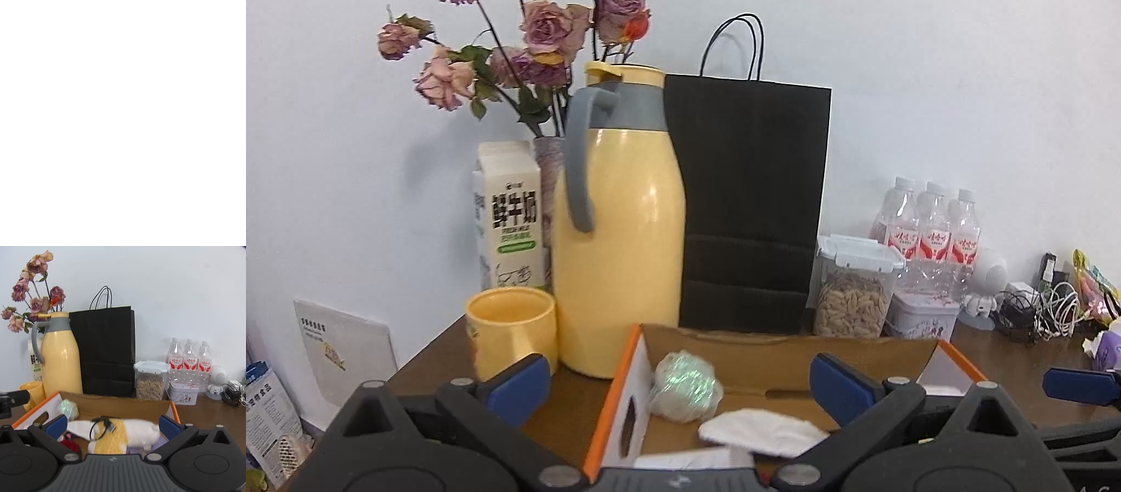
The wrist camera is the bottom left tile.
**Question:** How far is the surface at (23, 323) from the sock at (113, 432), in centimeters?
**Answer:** The distance is about 54.1 cm.

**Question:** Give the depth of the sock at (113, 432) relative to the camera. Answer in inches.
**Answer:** 8.1 in from the camera.

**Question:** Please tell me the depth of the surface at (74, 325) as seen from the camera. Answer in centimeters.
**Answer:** It's 51.0 cm away.

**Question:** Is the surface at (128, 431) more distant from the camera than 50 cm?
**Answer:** No

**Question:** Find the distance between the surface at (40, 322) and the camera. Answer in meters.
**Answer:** About 0.341 m.

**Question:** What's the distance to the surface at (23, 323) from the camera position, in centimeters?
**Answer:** Roughly 44.5 cm from the viewpoint.

